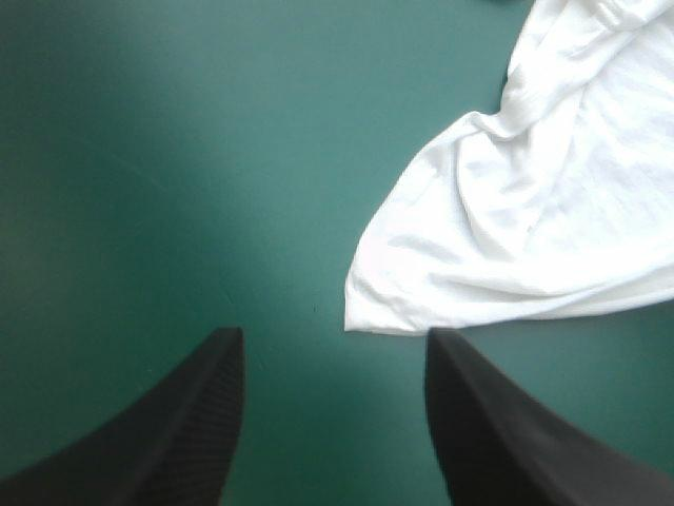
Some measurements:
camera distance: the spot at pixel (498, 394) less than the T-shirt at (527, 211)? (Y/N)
Y
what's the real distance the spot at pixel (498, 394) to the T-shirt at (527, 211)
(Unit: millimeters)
333 millimeters
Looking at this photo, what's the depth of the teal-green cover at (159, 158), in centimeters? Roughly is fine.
43 centimeters
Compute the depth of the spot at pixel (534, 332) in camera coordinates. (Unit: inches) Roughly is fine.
15 inches
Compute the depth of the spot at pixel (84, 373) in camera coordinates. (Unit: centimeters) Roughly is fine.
38 centimeters
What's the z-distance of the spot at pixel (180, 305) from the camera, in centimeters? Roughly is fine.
39 centimeters
